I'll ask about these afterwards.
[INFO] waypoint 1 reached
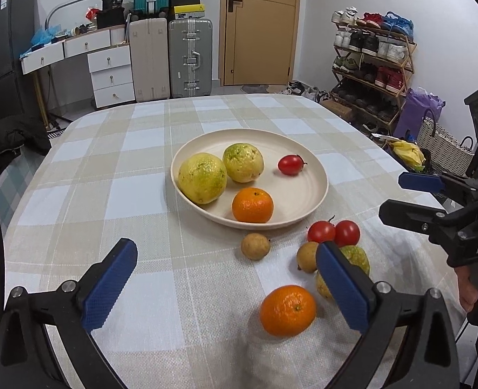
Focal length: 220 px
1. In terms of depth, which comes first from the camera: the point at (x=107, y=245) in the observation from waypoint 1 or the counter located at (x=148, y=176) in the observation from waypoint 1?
the point at (x=107, y=245) in the observation from waypoint 1
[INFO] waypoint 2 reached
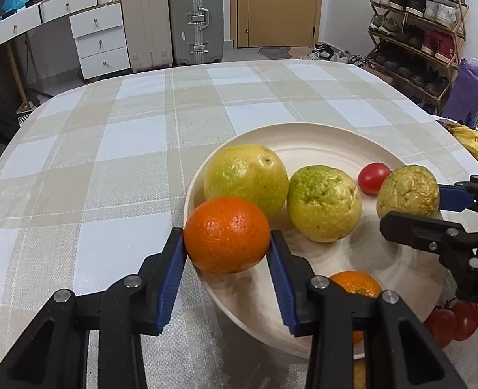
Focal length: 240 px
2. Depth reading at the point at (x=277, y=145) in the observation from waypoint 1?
33.4 centimeters
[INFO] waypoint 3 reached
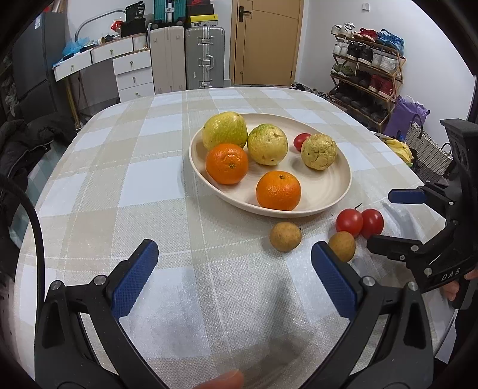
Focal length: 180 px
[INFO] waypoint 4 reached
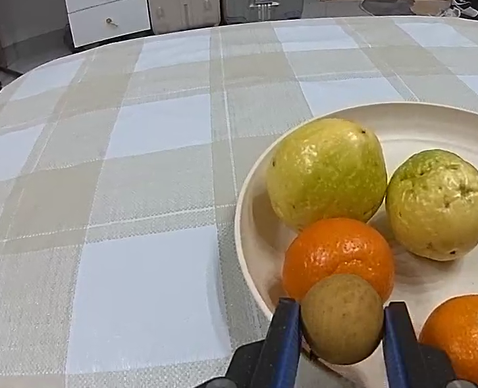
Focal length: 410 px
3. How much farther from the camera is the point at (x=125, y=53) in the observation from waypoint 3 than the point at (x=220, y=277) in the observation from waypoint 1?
90.8 centimeters
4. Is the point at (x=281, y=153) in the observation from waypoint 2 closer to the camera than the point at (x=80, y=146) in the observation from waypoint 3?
yes
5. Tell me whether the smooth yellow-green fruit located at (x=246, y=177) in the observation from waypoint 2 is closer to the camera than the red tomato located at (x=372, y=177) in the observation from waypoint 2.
yes
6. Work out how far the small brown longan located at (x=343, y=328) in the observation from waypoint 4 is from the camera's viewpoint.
10.5 centimeters
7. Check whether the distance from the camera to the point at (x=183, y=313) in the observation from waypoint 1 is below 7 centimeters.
no
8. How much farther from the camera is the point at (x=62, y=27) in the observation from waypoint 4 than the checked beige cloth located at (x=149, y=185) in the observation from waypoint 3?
179.1 centimeters
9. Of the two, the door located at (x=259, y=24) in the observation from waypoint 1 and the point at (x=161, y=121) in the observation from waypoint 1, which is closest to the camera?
the point at (x=161, y=121) in the observation from waypoint 1
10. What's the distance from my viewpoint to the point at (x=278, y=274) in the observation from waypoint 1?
18.9 centimeters
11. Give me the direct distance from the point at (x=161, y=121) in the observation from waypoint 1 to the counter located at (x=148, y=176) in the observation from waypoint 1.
18.5 centimeters
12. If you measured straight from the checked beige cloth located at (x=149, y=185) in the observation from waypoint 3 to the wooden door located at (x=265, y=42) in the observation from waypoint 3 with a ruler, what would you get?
247.0 centimeters
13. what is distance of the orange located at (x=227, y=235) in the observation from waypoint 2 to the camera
10.4 centimeters
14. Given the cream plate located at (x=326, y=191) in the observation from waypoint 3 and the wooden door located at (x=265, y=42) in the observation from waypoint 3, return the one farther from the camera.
the wooden door
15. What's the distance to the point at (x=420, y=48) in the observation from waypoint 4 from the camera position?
37.1 centimeters
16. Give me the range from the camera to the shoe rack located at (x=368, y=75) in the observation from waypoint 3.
102.3 centimeters
